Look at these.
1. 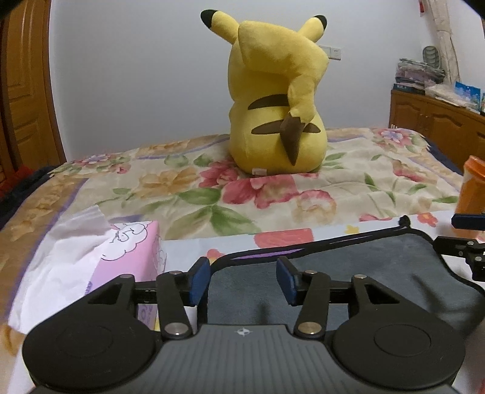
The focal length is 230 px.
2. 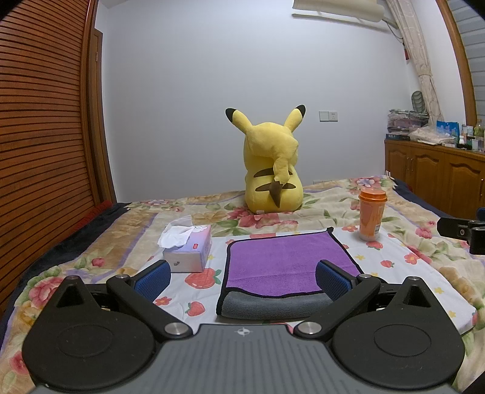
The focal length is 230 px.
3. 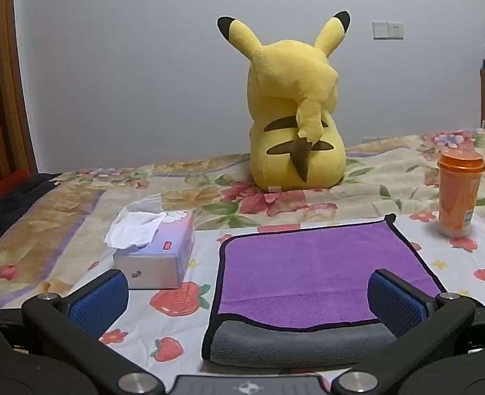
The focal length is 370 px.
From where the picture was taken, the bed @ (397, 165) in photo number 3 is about 983 mm away.
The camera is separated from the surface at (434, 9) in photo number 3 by 1647 mm.
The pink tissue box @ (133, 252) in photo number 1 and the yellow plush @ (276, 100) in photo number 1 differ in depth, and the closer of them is the pink tissue box.
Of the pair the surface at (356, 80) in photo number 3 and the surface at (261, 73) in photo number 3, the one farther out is the surface at (356, 80) in photo number 3.
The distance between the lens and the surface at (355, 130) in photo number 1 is 771 mm.
